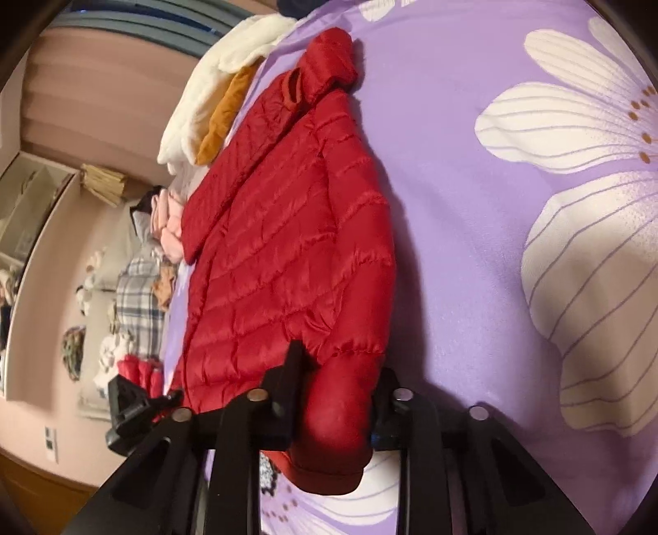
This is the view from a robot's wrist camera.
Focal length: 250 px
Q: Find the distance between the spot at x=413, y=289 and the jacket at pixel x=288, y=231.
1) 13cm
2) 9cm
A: 2) 9cm
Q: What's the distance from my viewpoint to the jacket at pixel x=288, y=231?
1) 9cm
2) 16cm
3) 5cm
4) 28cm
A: 2) 16cm
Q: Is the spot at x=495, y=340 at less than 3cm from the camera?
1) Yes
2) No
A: 2) No
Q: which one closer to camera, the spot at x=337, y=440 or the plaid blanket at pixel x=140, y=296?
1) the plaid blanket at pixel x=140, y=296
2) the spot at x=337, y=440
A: 2) the spot at x=337, y=440
